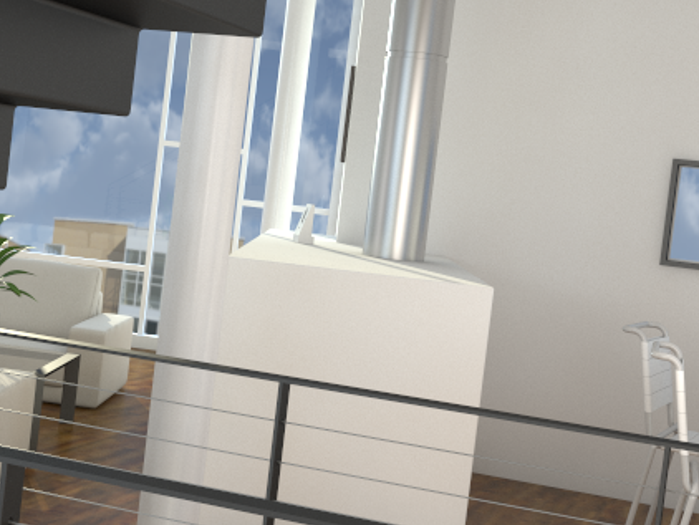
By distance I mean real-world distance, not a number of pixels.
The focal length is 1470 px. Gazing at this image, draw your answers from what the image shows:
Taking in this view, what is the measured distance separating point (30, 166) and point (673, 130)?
418cm

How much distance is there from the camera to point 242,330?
4.14 metres

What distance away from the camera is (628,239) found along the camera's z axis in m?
5.80

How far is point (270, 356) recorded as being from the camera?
13.6 ft

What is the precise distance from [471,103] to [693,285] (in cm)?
110

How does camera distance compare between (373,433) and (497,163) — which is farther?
(497,163)

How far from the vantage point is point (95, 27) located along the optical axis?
100 inches

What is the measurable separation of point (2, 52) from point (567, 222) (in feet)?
12.7

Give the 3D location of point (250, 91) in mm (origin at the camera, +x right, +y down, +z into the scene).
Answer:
(-573, -992, 8509)

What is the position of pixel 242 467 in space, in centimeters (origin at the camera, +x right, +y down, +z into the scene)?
(-30, 58, 416)

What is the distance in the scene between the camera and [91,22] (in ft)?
8.31

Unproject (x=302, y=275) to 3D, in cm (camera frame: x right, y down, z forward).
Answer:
(-13, 4, 414)

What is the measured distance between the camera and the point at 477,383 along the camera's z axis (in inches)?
164

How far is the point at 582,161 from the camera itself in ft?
19.2

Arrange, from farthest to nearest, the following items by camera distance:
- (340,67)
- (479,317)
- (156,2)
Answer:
1. (340,67)
2. (479,317)
3. (156,2)

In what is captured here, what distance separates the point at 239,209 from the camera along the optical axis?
854 cm

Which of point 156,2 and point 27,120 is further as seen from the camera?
point 27,120

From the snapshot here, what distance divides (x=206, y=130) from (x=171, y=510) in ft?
2.96

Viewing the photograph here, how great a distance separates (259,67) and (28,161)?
147cm

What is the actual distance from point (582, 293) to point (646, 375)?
1.51 meters

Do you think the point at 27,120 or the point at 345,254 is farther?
the point at 27,120

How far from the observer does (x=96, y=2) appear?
2342 mm

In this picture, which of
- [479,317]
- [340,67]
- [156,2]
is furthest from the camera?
[340,67]
